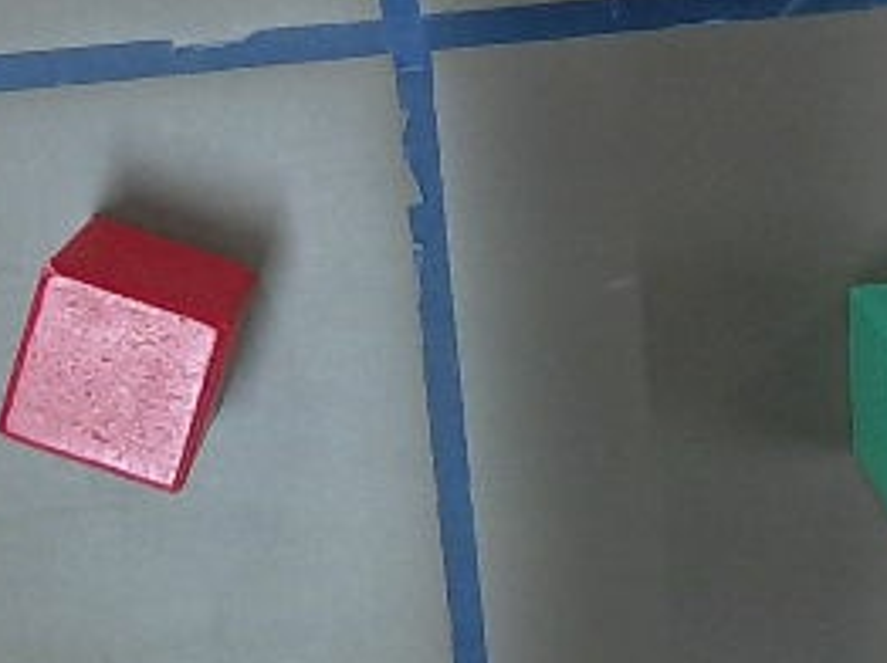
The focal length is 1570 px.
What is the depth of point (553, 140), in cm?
41.9
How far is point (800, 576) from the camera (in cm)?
44.4
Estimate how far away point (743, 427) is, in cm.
43.5
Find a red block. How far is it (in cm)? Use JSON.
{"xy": [133, 319], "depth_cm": 38.1}
